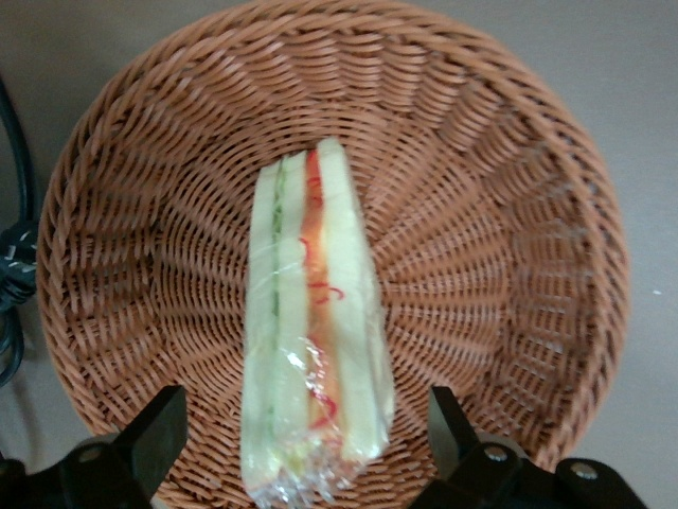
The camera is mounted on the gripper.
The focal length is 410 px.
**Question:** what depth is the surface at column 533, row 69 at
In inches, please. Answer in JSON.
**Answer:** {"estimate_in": 8.8}

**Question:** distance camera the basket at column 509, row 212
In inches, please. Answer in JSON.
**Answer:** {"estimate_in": 8.7}

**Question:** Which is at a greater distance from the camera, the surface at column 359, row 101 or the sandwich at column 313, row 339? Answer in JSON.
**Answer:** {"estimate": "surface at column 359, row 101"}

